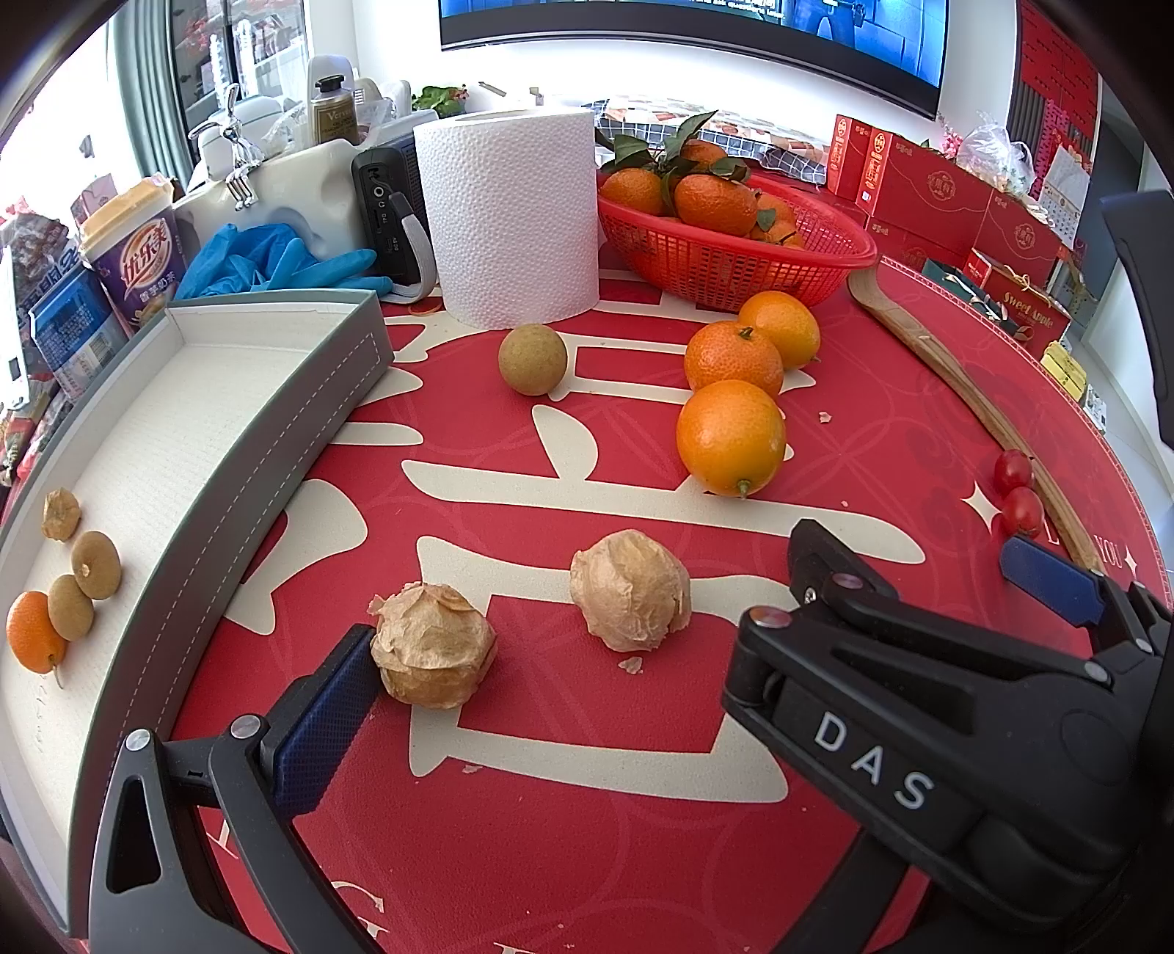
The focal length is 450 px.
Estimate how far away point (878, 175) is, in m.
0.80
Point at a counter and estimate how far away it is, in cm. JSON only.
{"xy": [558, 808], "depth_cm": 8.9}
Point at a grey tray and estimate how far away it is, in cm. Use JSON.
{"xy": [309, 412], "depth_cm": 13.5}
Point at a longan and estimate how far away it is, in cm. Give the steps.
Pixel: (533, 360)
Opposite edges: (498, 360), (567, 360)
Apparent size = 567 - 498 = 69 px
True size ≈ 2.5 cm
Depth = focal length × true size / apparent size = 450 × 2.5 / 69 = 16.3 cm
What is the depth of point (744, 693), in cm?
7.0
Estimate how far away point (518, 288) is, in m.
0.18
